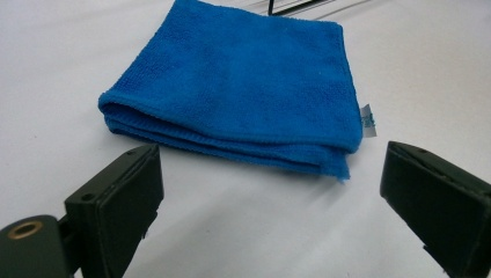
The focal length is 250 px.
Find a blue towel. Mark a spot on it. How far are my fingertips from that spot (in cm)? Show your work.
Where the fingertips would meet: pixel (267, 155), depth ≈ 11.4 cm
Blue towel: pixel (234, 89), depth ≈ 17.2 cm
Ahead = object depth − fingertip depth = 17.2 − 11.4 = 5.8 cm
Right of the fingertips ≈ -1.7 cm
Down from the fingertips ≈ -4.1 cm
Straight-line distance = √(ahead² + right² + down²) = √(5.8² + (-1.7)² + (-4.1)²) = 7.3 cm
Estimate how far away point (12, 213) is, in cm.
12.6
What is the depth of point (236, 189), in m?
0.144
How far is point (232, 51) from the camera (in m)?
0.196
